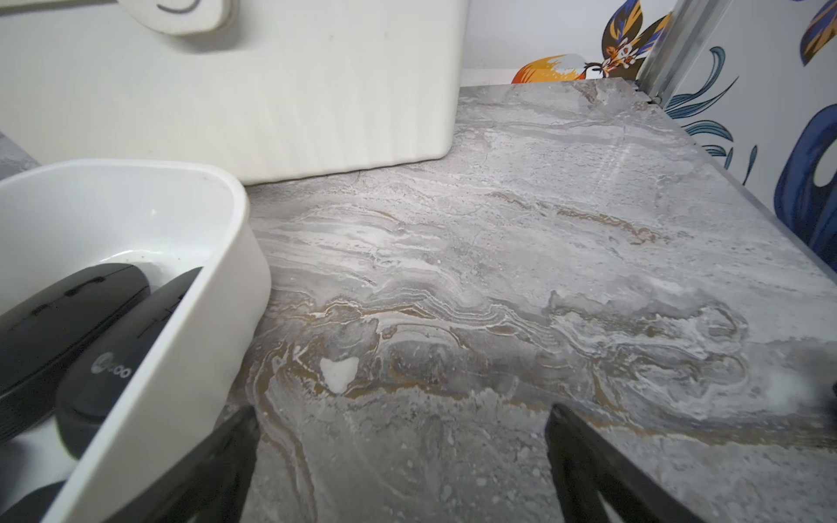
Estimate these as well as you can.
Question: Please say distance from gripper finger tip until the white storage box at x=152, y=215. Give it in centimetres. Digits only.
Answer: 19.9

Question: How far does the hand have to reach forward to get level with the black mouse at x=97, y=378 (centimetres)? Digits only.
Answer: 2.4

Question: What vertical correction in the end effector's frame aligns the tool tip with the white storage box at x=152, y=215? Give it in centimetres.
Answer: up 2.6

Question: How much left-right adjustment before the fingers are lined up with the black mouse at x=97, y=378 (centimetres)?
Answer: left 12.9

